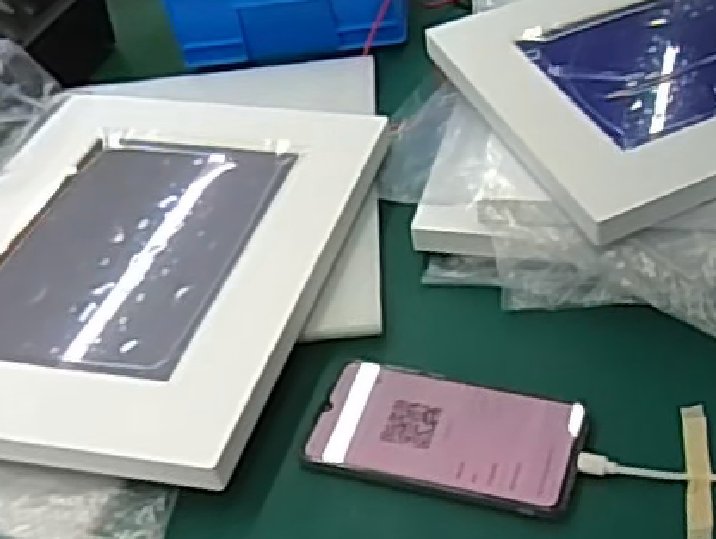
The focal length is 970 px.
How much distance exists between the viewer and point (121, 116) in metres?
0.741

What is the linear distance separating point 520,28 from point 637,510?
1.223 feet

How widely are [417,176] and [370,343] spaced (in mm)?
132

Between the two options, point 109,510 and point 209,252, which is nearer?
point 109,510

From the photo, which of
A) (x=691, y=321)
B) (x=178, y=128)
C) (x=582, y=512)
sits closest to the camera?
(x=582, y=512)

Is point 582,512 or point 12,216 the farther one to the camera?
point 12,216

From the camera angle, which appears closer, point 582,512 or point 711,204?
point 582,512

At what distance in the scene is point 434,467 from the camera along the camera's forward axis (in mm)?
523

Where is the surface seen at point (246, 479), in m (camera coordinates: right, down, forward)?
(-0.056, 0.112, 0.541)

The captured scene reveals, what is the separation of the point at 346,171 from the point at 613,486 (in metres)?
0.276

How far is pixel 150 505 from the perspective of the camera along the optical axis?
53.0 cm

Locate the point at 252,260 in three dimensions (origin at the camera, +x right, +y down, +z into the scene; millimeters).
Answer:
(-62, -6, 613)

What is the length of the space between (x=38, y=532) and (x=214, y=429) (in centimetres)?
10.1

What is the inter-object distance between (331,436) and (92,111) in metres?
0.339

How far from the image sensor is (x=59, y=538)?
0.527m

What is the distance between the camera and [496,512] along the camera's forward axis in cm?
50.1

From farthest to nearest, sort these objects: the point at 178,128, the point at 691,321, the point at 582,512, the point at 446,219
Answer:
the point at 178,128
the point at 446,219
the point at 691,321
the point at 582,512

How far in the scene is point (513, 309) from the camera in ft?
1.946

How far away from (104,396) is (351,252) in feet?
0.579

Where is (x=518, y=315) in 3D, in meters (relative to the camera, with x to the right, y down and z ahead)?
(0.100, 0.029, 0.591)

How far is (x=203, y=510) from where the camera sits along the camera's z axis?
52.9 centimetres

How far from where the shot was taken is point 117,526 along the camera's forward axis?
526mm

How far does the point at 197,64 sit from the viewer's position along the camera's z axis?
2.819 ft
